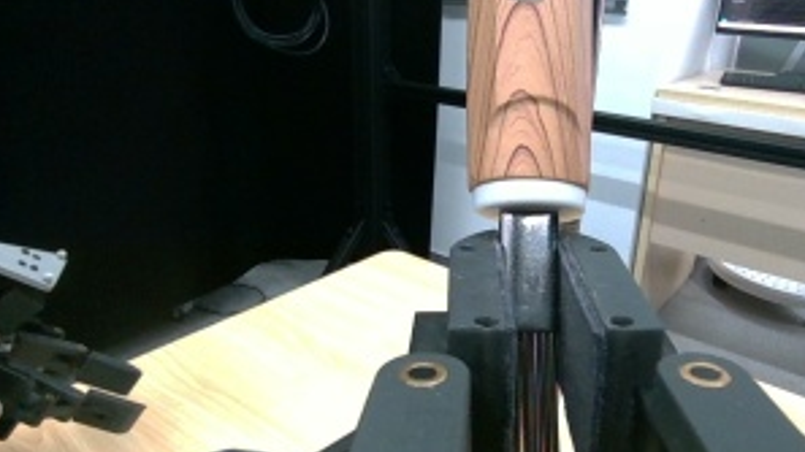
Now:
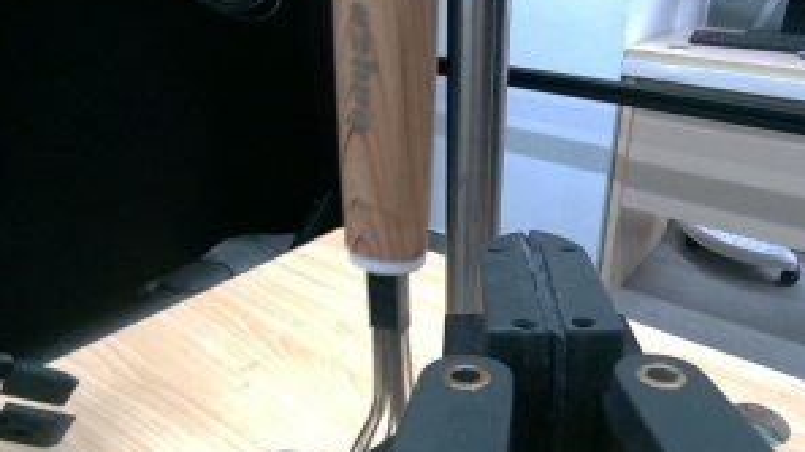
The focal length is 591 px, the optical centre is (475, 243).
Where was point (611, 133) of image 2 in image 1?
[641, 170]
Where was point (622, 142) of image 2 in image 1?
[651, 178]
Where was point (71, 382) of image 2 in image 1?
[138, 374]
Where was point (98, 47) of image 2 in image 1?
[155, 77]
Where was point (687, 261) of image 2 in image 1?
[714, 299]
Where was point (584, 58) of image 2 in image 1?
[615, 96]
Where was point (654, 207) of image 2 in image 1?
[682, 243]
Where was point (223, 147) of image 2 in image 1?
[263, 174]
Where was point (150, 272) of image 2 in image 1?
[187, 292]
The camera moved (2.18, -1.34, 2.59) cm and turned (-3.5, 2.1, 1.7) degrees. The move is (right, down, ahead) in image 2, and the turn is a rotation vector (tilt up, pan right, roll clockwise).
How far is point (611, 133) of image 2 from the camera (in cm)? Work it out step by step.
Same point in image 1: (641, 170)
Lens distortion: small
With the camera's turn undone = (641, 170) rotated by (3.5, -2.1, -1.7) degrees = (617, 129)
Disparity in x = 617 - 611 = 6 px, too small to triangulate
Depth ≈ 151.0 cm
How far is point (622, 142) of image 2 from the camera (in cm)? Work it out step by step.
Same point in image 1: (651, 178)
Lens distortion: small
With the camera's turn undone = (651, 178) rotated by (3.5, -2.1, -1.7) degrees = (627, 137)
Disparity in x = 627 - 622 = 5 px, too small to triangulate
Depth ≈ 152.5 cm
